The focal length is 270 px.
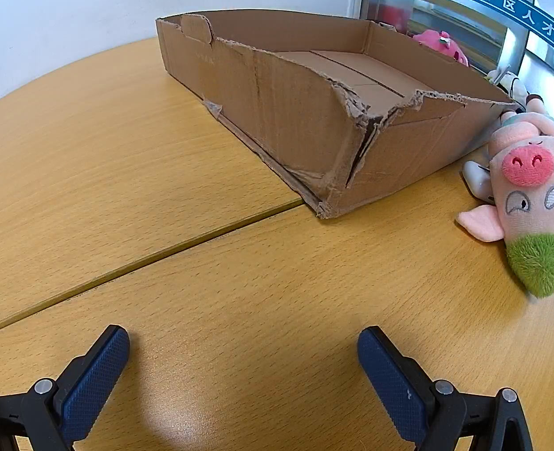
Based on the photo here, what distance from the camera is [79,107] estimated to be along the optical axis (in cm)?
28.6

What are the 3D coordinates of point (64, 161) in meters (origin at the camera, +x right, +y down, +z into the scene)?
(-0.202, -0.069, 0.201)

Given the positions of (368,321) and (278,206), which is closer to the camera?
(368,321)

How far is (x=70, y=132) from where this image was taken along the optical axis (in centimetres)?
23.7

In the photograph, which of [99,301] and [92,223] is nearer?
[99,301]

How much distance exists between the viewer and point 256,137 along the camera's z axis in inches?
7.52

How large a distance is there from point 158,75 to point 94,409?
0.431 m

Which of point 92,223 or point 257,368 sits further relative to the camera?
point 92,223

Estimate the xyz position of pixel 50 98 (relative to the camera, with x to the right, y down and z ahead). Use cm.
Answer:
(-39.9, -24.8, 32.9)

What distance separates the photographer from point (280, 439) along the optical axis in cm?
8.9

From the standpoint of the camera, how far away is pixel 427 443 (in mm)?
43

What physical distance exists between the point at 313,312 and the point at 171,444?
0.306 ft

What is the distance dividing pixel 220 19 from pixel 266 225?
356 mm

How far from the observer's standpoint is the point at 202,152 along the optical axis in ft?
0.691

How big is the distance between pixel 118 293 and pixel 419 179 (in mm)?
241

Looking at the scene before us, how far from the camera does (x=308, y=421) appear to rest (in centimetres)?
9.5

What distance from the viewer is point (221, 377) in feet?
0.344

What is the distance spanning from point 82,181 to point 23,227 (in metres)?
0.065

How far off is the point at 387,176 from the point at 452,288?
0.285 feet

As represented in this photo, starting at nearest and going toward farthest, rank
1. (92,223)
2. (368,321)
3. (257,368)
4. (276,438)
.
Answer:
(276,438)
(257,368)
(368,321)
(92,223)

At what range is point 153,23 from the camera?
2.036ft

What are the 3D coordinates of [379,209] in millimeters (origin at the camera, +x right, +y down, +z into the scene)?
(76, -12, 191)

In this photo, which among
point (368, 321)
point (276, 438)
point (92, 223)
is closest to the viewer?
point (276, 438)
